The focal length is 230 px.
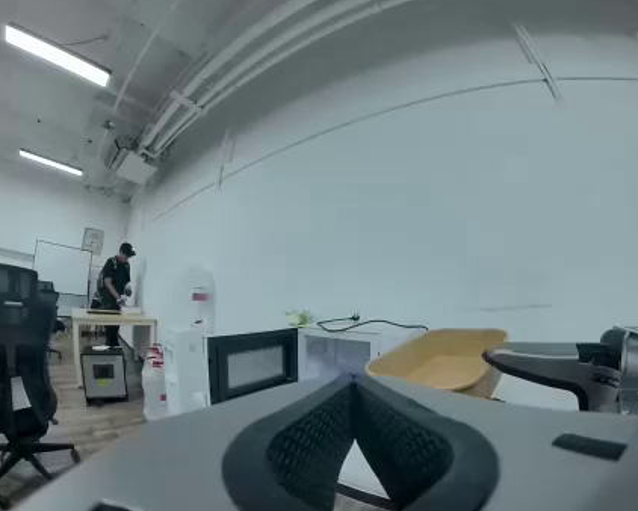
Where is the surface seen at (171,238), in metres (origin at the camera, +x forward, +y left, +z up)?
(2.898, 1.990, 0.230)

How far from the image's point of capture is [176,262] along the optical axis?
2.67 m

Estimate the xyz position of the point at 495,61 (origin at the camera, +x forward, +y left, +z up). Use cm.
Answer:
(87.6, -101.5, 121.6)

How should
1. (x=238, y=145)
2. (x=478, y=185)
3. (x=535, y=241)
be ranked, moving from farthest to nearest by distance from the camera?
(x=238, y=145)
(x=478, y=185)
(x=535, y=241)

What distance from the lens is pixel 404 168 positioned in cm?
113.2

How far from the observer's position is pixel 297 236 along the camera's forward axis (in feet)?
4.92

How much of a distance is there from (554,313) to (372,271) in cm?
86.0

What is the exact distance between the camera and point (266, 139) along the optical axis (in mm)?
1970

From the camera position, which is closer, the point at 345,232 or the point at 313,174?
the point at 345,232

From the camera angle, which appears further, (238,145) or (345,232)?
(238,145)

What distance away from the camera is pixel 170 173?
359.6 centimetres

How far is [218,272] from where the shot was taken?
201.4 cm

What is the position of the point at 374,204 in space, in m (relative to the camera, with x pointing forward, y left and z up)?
(1.203, -0.297, 0.280)

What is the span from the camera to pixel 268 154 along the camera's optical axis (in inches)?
74.52

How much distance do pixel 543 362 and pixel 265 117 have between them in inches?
100.73

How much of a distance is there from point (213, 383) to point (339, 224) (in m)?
0.99

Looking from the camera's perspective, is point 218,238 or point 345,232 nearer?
point 345,232

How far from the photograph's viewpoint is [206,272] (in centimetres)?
208.6

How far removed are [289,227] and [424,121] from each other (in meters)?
1.08

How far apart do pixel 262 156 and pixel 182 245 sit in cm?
152.6

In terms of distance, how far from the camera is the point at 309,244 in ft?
4.68

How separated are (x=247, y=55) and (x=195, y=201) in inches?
66.60

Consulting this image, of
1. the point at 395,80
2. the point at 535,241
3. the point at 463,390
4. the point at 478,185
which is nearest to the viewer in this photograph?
the point at 463,390
